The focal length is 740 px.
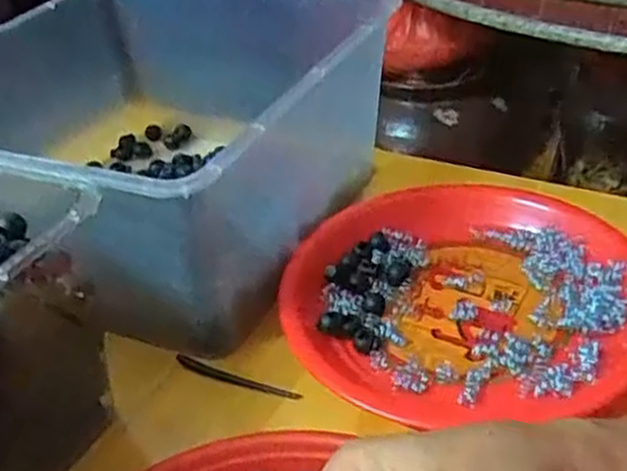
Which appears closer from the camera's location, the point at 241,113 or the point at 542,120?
the point at 241,113

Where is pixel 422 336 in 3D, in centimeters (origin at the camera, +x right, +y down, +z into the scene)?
(6.8, 6.3, 45.9)

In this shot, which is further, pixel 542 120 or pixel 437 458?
pixel 542 120

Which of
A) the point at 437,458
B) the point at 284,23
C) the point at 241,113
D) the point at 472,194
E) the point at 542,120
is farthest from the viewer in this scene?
the point at 542,120

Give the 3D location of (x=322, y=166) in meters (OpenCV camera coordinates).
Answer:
(0.008, -0.064, 0.688)

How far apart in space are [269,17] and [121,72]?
16.8 cm

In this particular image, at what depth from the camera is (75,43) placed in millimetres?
657

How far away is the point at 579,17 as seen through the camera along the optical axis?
0.756 meters

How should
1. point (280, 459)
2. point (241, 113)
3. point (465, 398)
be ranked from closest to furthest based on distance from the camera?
point (280, 459)
point (465, 398)
point (241, 113)

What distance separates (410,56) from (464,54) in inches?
3.40

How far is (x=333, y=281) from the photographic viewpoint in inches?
19.62

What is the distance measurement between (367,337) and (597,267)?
16.0 centimetres

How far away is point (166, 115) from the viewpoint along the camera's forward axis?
739 millimetres

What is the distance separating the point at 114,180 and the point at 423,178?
12.81 inches

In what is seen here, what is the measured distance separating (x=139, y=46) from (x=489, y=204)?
37.4 centimetres

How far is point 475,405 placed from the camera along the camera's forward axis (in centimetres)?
41.2

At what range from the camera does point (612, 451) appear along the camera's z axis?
0.260 meters

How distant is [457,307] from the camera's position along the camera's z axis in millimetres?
477

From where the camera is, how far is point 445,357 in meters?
0.443

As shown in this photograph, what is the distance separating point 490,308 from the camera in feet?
1.560

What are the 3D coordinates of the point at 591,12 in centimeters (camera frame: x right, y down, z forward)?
(28.2, -22.6, 74.2)

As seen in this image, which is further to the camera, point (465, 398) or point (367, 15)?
point (367, 15)

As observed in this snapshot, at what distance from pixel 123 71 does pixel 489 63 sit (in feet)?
1.997
